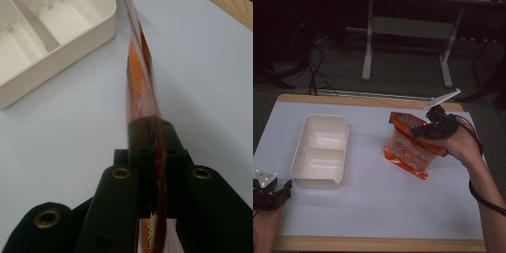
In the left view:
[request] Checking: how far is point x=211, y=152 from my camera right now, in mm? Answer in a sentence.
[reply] The camera sees point x=211, y=152 at a depth of 279 millimetres.
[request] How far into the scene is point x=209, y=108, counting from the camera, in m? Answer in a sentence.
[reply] Seen from the camera, point x=209, y=108 lies at a depth of 0.300 metres.
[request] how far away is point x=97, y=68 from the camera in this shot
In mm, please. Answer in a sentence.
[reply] In camera coordinates, point x=97, y=68 has a depth of 334 millimetres.
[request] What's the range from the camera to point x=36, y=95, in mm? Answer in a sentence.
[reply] In camera coordinates, point x=36, y=95 has a depth of 325 millimetres.
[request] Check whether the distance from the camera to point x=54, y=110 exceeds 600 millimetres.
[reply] no
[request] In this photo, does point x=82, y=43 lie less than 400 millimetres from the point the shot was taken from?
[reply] yes
